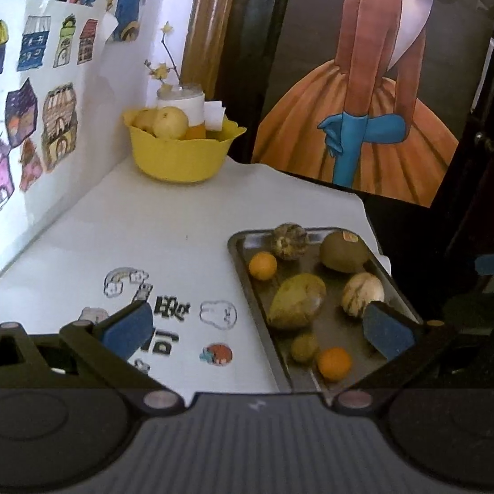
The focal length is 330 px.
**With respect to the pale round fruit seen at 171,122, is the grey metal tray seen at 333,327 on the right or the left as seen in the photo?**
right

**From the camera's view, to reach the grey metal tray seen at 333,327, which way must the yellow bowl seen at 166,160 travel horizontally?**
right

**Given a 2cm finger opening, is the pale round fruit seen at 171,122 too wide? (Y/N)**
Y.

